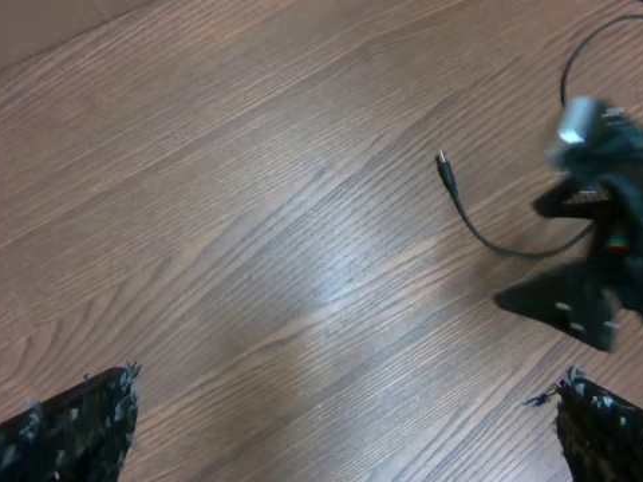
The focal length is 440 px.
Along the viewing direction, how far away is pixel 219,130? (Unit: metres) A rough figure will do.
Estimated at 0.47 metres.
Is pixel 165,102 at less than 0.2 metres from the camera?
nope
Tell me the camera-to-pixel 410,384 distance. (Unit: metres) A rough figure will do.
I'd estimate 0.43 metres.
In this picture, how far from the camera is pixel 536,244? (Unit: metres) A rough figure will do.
0.46 metres from the camera.
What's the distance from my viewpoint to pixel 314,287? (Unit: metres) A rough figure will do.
I'd estimate 0.44 metres.
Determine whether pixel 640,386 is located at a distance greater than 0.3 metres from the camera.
yep
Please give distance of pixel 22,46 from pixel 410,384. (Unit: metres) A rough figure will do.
That's roughly 0.52 metres.
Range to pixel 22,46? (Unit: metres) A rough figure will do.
The camera is 0.46 metres from pixel 22,46.
